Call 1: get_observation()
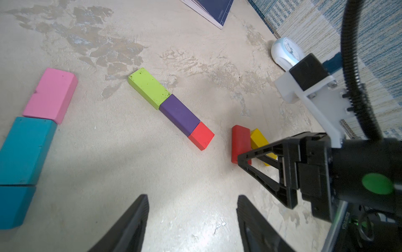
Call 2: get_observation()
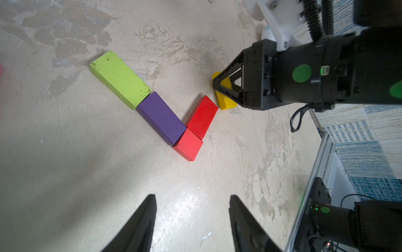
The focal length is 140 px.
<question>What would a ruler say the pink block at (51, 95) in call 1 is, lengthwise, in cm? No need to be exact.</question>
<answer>6 cm.</answer>
